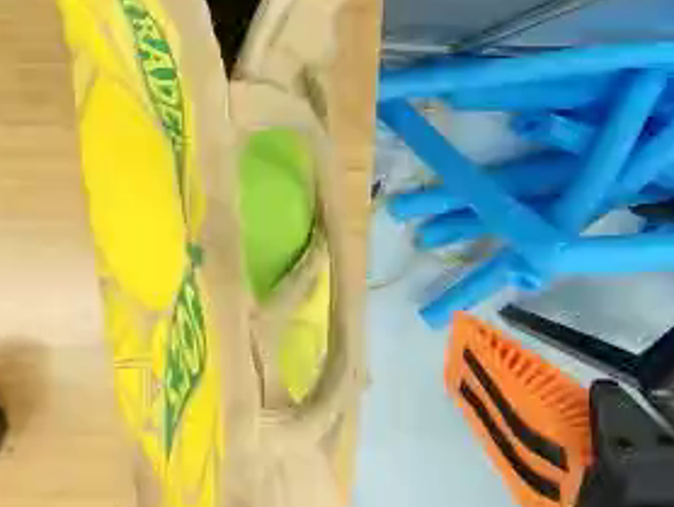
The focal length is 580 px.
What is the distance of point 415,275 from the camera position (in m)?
1.32

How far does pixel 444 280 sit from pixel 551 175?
0.30 m

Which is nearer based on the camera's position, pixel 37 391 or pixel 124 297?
pixel 124 297

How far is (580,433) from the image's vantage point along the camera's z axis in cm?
11.0

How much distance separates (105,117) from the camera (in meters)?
0.39

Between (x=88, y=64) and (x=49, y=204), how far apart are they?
0.509 ft

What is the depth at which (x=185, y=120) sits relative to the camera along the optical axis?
0.880 ft

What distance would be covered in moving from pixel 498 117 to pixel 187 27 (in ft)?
3.88

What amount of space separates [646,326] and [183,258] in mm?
1386

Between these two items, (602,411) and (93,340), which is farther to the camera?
(93,340)

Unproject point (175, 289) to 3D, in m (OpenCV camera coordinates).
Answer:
(-0.101, 0.023, 0.357)

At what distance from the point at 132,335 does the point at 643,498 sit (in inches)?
15.07

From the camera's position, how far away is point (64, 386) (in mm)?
510

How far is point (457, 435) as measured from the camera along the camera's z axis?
139.7 cm

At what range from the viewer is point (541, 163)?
50.93 inches

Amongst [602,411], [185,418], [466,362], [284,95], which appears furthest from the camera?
[185,418]

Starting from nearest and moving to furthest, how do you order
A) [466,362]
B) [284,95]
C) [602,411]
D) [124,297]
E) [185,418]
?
[602,411] → [466,362] → [284,95] → [185,418] → [124,297]

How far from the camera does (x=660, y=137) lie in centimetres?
115.9

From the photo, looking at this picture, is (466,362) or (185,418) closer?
(466,362)

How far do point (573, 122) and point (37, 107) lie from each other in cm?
99.6

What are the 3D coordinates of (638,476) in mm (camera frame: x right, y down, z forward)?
(43, 32, 99)

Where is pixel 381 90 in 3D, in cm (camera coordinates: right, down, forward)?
(7.9, -30.2, 109.5)

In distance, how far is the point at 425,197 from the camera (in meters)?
1.27
